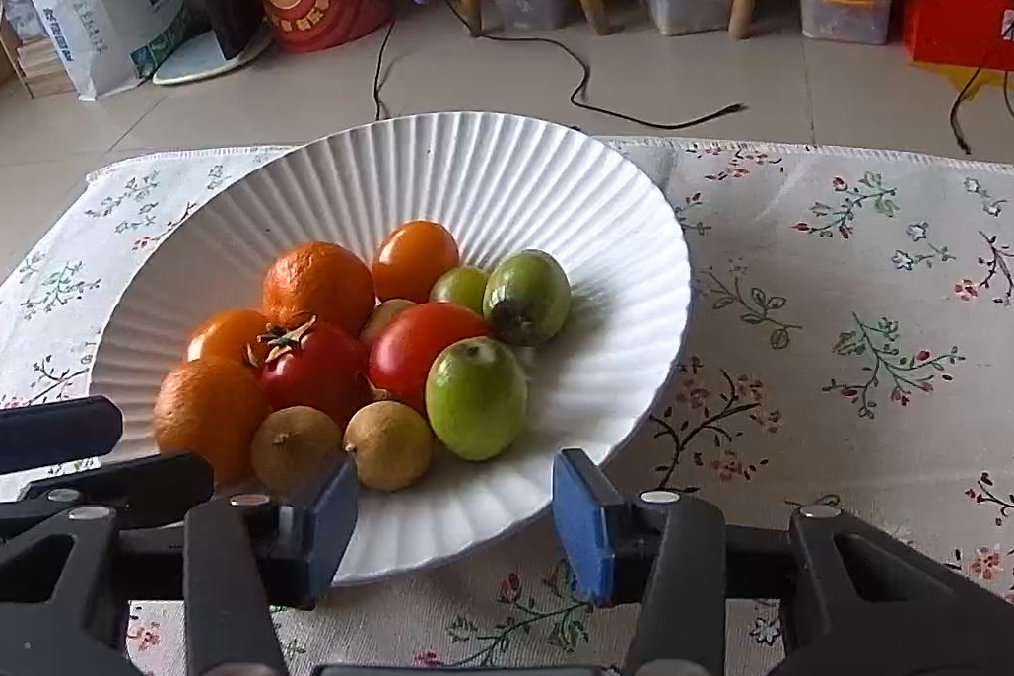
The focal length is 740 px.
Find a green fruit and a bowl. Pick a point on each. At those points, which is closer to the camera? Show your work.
Green fruit: at (473, 380), depth ≈ 18.6 cm
Bowl: at (511, 184), depth ≈ 28.1 cm
Depths: 18.6 < 28.1
Answer: green fruit
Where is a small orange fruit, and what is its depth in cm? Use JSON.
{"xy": [211, 407], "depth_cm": 19.4}
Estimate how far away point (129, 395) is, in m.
0.235
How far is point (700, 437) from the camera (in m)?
0.215
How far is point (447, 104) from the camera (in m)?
1.053
